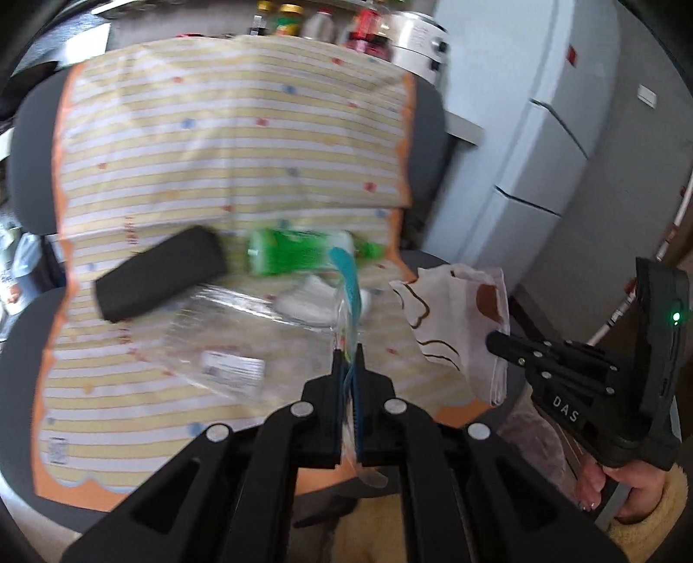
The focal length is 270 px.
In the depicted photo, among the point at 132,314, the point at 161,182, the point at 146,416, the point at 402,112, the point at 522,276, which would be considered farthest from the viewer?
the point at 522,276

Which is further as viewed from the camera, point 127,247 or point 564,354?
point 127,247

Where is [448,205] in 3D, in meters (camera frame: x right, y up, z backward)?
(0.310, 0.259, -0.725)

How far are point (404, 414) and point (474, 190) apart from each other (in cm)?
72.3

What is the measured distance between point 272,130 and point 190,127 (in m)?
0.109

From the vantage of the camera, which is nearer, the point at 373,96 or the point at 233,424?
the point at 233,424

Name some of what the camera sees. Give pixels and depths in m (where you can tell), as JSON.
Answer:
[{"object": "crinkly clear plastic bag", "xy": [242, 341]}, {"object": "green plastic bottle", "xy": [299, 255], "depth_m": 0.358}, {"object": "crumpled white paper wrapper", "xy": [458, 320], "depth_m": 0.208}]

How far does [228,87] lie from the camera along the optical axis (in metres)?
0.236

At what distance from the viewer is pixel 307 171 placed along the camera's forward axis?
33.8cm

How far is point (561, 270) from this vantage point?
858 mm

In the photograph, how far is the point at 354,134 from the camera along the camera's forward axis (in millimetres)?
345

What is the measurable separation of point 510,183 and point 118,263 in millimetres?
813

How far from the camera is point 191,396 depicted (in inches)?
8.11

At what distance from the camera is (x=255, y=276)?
353 millimetres

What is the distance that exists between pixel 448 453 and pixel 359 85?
44.4cm

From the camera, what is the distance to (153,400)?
0.629 feet

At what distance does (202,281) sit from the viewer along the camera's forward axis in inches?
10.85

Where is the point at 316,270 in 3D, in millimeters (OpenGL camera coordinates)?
(-42, 32, -390)
